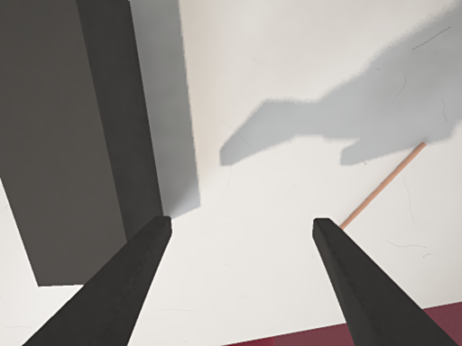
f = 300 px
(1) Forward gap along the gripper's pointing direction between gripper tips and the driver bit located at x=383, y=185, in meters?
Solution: About 0.060 m along the axis.
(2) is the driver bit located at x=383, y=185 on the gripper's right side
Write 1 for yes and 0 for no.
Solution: 1
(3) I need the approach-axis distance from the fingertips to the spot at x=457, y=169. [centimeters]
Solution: Still 6.4 cm.
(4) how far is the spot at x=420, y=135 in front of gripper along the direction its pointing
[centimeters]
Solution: Something like 6.3 cm.
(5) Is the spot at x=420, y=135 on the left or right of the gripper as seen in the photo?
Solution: Hmm, right.
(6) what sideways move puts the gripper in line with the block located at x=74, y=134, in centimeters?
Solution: Best guess: 7.1 cm to the left.
